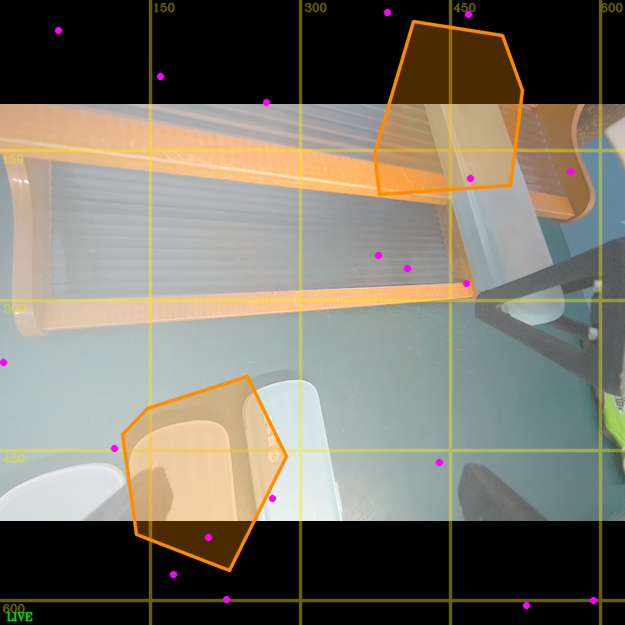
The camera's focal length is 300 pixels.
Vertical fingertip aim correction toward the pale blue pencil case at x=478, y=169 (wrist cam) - Up.
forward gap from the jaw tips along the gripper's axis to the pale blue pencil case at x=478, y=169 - 17.6 cm.
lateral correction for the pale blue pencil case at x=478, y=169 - Right.
